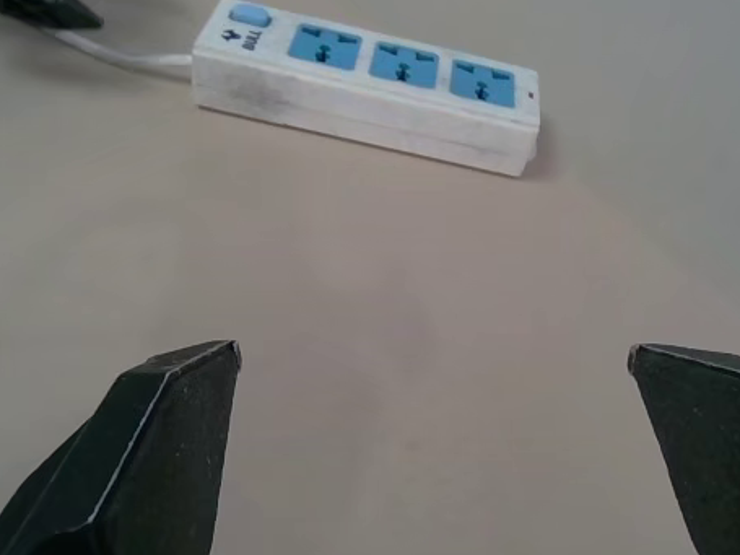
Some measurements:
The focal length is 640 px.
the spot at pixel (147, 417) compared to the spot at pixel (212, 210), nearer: the spot at pixel (147, 417)
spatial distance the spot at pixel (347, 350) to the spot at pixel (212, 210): 9.2 centimeters
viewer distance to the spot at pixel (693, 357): 8.5 centimeters
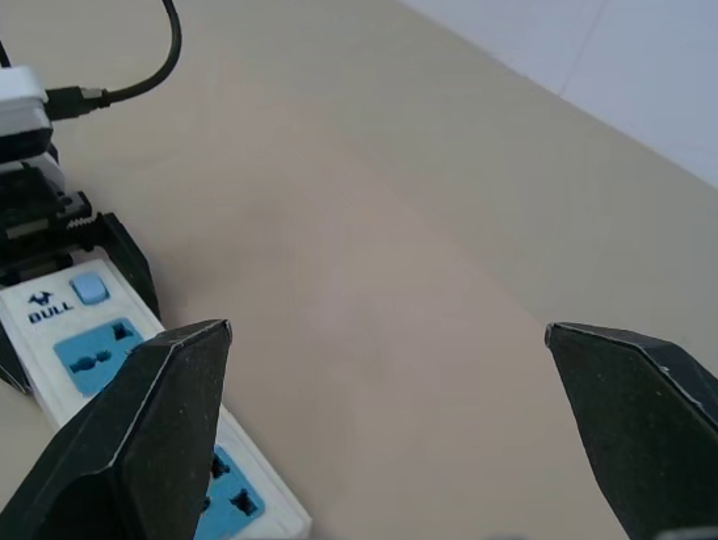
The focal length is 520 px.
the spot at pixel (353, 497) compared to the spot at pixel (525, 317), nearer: the spot at pixel (353, 497)
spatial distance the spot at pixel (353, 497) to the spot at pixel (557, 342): 17.2 centimeters
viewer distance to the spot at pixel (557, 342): 10.0 centimeters
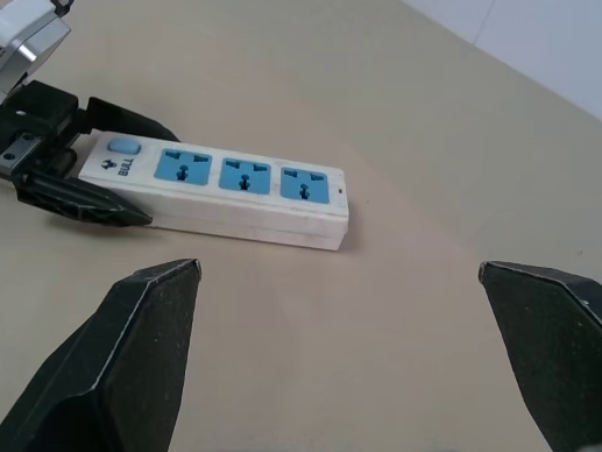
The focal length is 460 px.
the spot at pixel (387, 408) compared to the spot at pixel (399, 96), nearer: the spot at pixel (387, 408)
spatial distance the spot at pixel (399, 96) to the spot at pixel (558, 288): 44.7 centimeters
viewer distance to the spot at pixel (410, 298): 30.1 centimeters
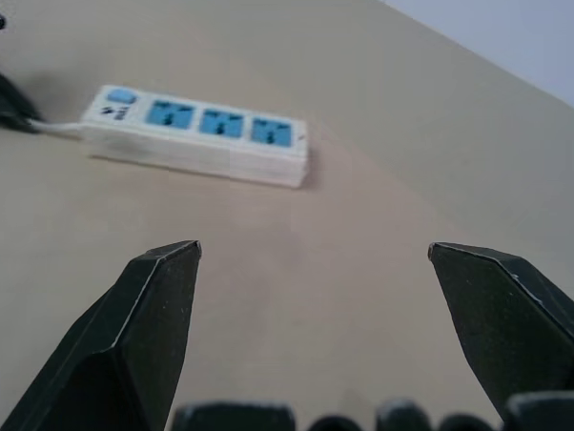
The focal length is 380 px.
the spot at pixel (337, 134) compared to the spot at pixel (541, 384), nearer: the spot at pixel (541, 384)
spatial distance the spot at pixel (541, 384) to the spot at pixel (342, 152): 30.0 centimeters
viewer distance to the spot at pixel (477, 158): 39.2 centimeters
